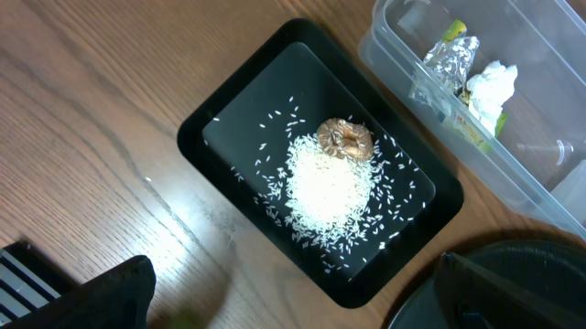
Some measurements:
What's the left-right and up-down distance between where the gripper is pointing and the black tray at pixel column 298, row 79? Shift 0.3 cm right and 1.2 cm up.
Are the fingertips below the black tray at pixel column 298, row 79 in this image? Yes.
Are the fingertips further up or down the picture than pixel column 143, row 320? The fingertips are further up in the picture.
